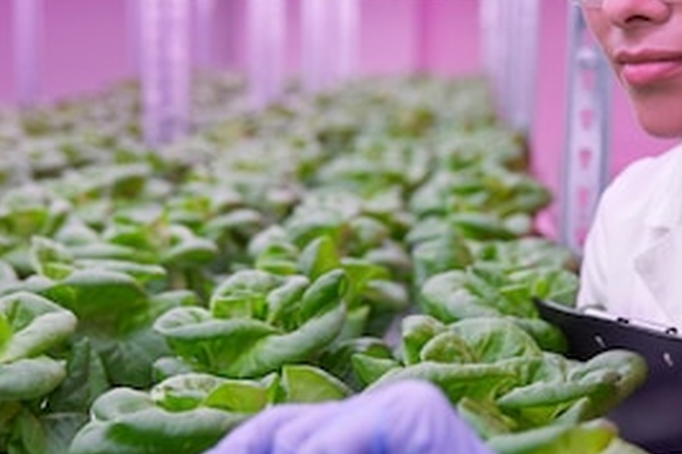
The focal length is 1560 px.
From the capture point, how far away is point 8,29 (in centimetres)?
1258

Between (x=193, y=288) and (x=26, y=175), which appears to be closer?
(x=193, y=288)

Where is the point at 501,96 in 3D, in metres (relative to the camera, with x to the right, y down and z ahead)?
(0.99, -0.81, 9.61)

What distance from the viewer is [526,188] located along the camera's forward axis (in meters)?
4.17

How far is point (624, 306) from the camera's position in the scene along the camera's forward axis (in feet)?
7.95

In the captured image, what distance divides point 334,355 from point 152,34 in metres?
4.88

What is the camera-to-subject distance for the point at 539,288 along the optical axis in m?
2.51

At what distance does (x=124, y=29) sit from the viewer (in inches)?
672

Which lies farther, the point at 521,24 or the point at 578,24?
the point at 521,24

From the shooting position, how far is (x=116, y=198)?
417cm

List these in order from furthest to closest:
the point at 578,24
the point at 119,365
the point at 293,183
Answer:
the point at 293,183 → the point at 578,24 → the point at 119,365

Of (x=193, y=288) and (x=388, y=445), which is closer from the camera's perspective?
(x=388, y=445)

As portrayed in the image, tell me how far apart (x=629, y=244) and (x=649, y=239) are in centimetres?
10

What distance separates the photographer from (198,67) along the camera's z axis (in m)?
16.3

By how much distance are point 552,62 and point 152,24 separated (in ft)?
6.60

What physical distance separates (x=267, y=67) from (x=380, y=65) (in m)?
15.7

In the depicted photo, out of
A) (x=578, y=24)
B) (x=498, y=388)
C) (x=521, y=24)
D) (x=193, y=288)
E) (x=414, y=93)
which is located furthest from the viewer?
(x=414, y=93)

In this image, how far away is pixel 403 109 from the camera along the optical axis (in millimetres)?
8957

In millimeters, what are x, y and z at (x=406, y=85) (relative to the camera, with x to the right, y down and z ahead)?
(572, -1231, 13604)

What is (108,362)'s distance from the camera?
2.19m

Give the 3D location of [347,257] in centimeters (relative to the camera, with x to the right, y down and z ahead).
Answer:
(1, 6, 283)

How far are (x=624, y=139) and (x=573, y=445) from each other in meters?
1.96

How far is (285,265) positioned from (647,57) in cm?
84
